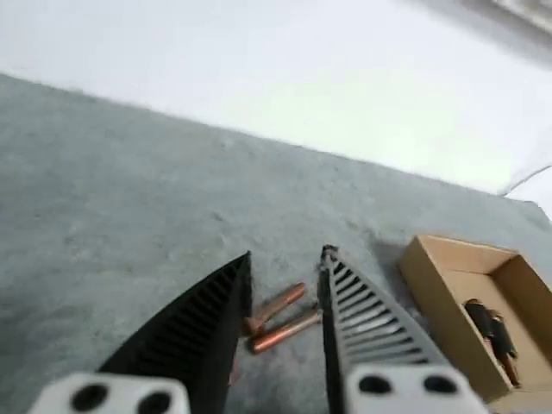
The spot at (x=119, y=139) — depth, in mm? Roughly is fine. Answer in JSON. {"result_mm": 367}
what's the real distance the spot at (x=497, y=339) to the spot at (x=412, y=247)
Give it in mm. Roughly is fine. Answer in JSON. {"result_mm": 105}
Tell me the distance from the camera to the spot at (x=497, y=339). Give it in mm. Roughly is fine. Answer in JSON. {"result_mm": 347}
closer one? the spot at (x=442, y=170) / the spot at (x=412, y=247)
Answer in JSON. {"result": "spot at (x=412, y=247)"}
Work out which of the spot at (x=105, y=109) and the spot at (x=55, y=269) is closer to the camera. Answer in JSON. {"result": "spot at (x=55, y=269)"}
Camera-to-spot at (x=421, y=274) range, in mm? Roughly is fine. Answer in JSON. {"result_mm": 359}
